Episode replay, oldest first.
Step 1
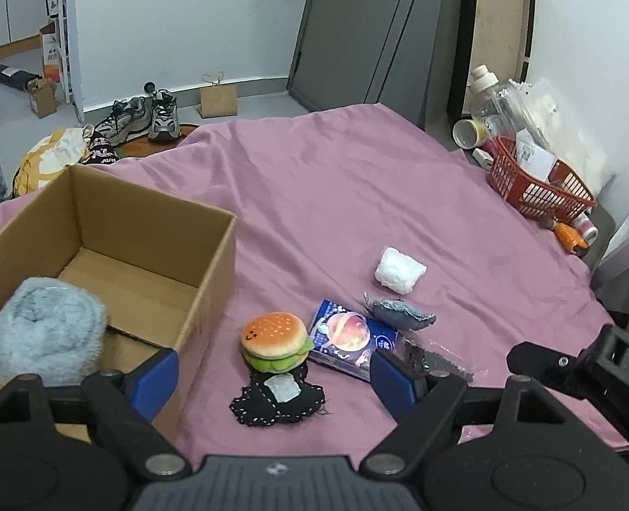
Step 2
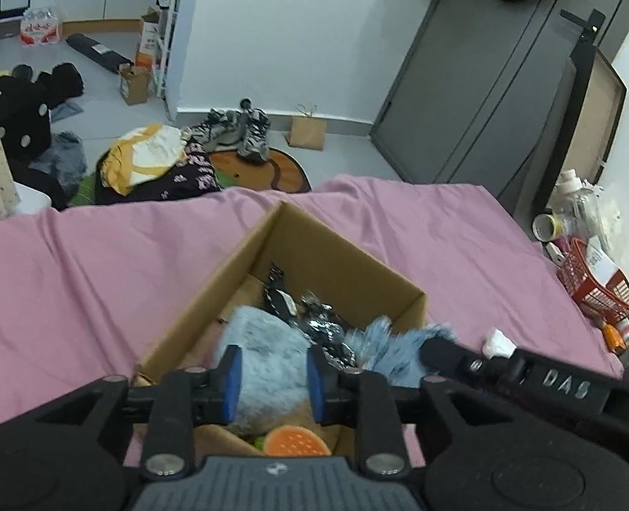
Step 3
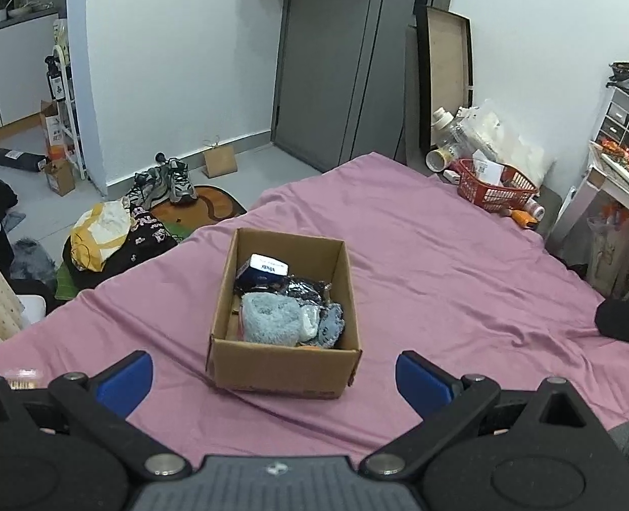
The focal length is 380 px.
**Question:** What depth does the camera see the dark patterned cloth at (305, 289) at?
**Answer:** Approximately 0.495 metres.

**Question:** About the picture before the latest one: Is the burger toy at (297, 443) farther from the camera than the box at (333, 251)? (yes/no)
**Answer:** No.

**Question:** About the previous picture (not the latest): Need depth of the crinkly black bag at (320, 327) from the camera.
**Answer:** It's roughly 0.304 metres from the lens.

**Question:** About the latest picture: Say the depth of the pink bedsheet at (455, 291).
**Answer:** About 0.582 metres from the camera.

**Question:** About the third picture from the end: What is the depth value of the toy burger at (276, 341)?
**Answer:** That's 0.261 metres.

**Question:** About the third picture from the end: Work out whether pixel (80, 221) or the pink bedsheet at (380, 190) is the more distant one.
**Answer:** The pink bedsheet at (380, 190) lies farther out.

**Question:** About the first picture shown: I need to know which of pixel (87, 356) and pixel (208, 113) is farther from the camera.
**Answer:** The more distant is pixel (208, 113).

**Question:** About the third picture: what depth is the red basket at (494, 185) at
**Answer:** Roughly 0.773 metres.

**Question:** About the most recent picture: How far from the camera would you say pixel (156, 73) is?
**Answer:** It's 1.204 metres away.

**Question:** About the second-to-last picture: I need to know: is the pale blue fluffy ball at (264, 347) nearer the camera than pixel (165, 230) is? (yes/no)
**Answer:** Yes.

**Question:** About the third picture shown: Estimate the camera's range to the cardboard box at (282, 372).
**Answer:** The depth is 0.374 metres.

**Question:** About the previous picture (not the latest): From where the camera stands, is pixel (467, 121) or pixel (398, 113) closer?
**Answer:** Pixel (467, 121), it seems.

